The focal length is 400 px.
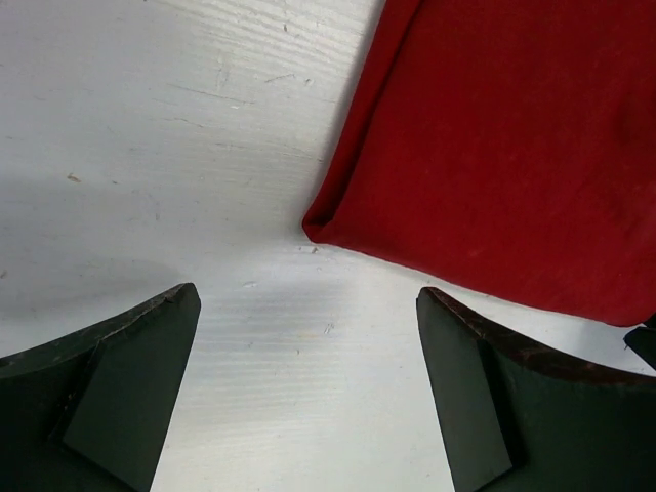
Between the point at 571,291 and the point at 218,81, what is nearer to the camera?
the point at 218,81

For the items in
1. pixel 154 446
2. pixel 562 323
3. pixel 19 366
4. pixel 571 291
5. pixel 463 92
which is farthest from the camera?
pixel 562 323

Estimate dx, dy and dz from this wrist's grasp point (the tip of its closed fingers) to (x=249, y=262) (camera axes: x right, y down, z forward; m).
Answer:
(-0.024, -0.011, 0.020)

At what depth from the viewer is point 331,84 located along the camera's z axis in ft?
0.492

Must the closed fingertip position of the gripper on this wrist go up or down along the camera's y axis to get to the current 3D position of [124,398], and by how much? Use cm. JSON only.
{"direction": "down", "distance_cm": 1.9}

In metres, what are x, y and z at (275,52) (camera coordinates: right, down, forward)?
(-0.016, -0.068, 0.139)

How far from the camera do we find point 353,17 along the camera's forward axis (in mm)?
143

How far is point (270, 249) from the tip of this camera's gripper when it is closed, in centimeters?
3.1

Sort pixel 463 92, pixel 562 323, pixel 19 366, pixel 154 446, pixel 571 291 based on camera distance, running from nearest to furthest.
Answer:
pixel 19 366, pixel 154 446, pixel 463 92, pixel 571 291, pixel 562 323

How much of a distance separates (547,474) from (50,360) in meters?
0.095

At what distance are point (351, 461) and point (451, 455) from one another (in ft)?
0.538

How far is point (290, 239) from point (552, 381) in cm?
12.2

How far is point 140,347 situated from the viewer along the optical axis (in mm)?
106

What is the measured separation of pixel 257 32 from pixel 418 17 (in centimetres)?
5.9

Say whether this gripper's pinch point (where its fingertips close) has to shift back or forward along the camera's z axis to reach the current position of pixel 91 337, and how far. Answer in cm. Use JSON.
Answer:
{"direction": "back", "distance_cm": 5.6}

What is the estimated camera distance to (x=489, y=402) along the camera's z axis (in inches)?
3.39

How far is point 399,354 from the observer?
0.744ft

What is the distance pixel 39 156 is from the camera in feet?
0.420

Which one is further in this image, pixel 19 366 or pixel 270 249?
pixel 270 249

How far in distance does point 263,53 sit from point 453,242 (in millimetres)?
116

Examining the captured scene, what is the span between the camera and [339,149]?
0.159 metres

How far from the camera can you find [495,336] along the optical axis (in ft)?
0.307

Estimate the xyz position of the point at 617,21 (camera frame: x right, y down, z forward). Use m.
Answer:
(0.126, -0.097, 0.169)

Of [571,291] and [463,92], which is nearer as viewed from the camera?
[463,92]

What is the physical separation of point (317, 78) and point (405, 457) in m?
0.248

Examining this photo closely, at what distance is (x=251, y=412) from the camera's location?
8.15 inches

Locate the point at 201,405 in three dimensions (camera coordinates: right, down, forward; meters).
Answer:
(-0.058, 0.075, 0.194)
